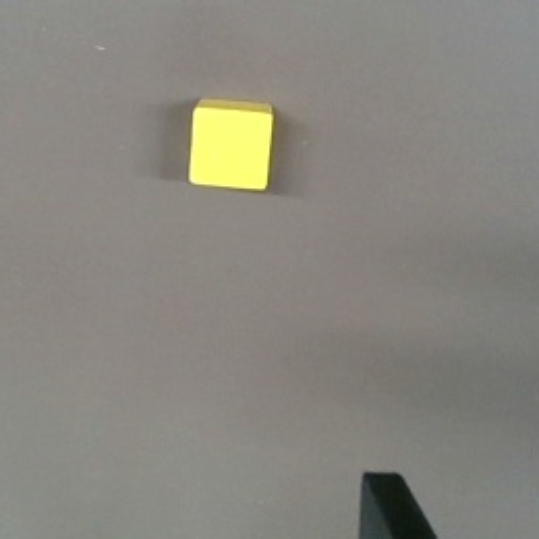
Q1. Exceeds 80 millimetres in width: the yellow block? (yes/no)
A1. No.

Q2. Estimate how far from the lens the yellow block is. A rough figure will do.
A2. About 503 millimetres.

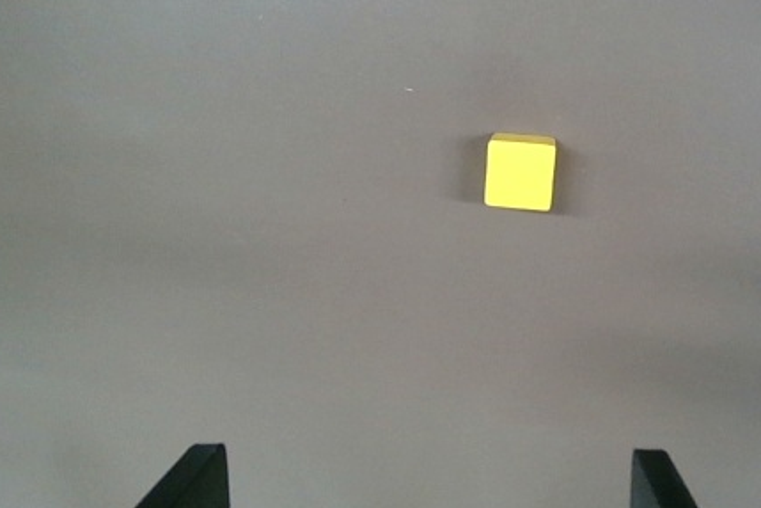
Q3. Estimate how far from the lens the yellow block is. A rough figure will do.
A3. About 506 millimetres.

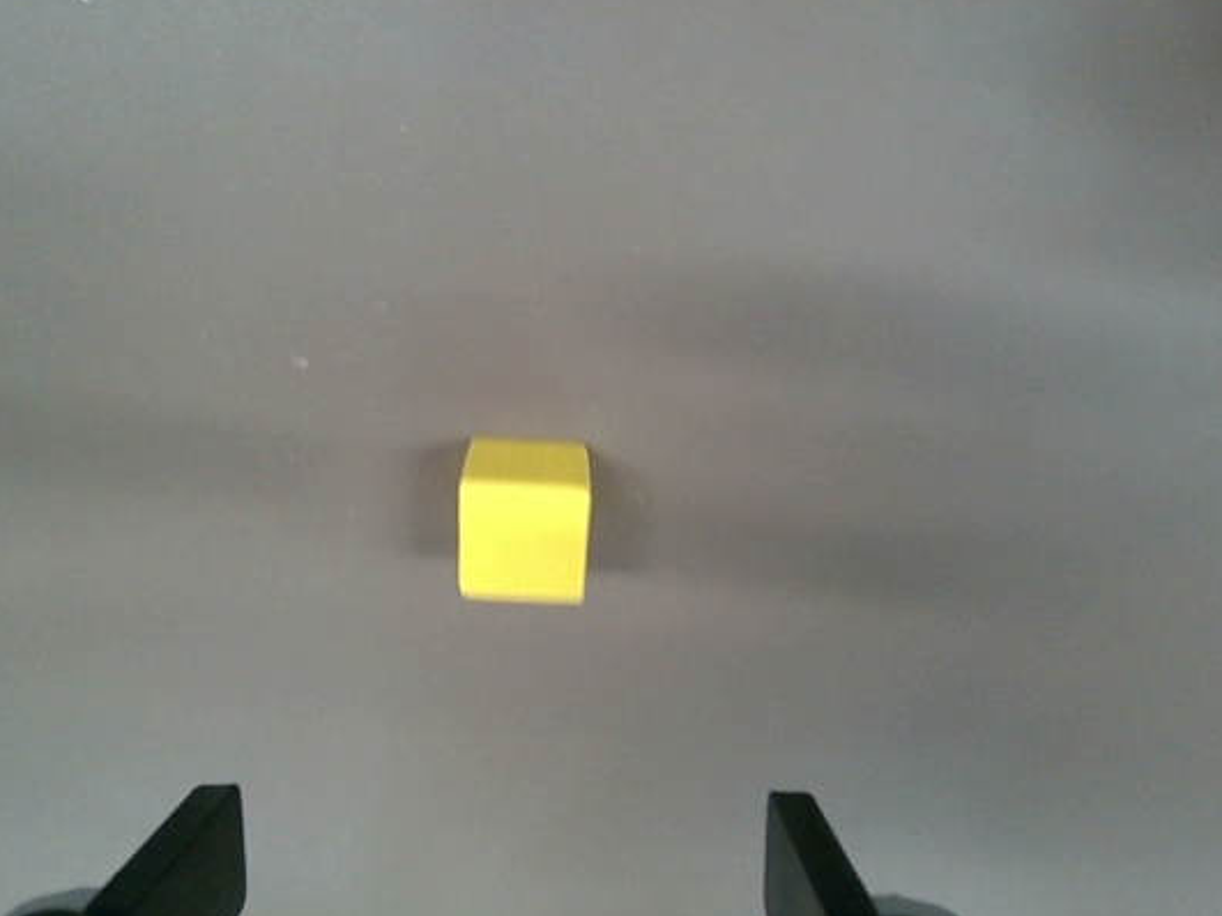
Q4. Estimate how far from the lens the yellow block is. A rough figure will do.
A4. About 338 millimetres.

